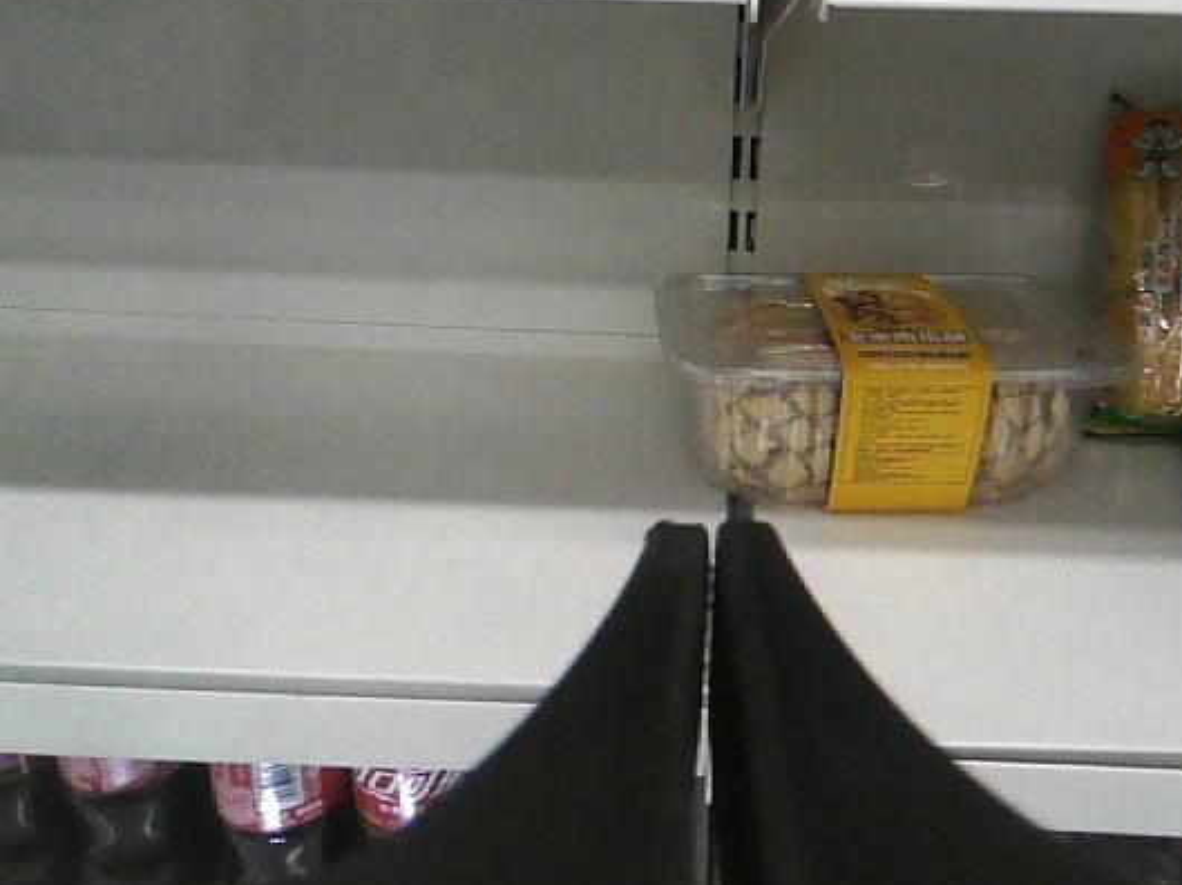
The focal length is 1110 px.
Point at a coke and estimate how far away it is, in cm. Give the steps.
Pixel: (280, 810)
Edges: (229, 830), (340, 830)
Size in pixels = 340 − 229 = 111 px
Real size ≈ 6.0 cm
Distance = focal length × real size / size in pixels = 1110 × 6.0 / 111 = 60.0 cm
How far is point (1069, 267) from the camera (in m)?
0.737
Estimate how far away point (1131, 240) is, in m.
0.669
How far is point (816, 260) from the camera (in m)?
0.743
